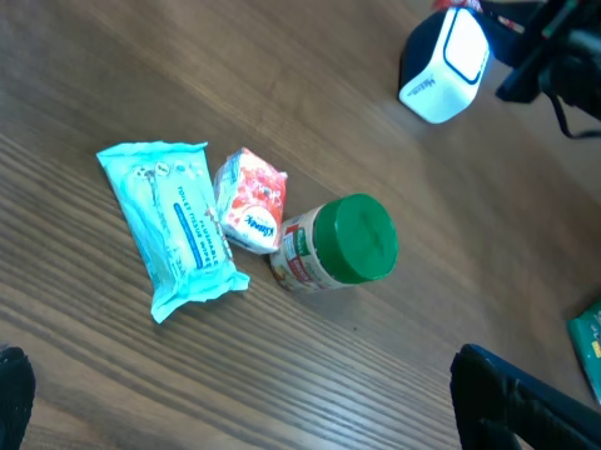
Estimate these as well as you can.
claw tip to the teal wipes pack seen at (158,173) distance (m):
0.210
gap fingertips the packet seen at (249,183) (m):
0.233
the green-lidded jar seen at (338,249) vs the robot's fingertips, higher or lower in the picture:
higher
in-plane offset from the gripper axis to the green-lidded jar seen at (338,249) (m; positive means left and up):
(-0.066, -0.067)
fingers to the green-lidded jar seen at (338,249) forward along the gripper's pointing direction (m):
0.176
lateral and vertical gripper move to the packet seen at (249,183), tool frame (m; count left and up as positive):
(-0.005, -0.037)
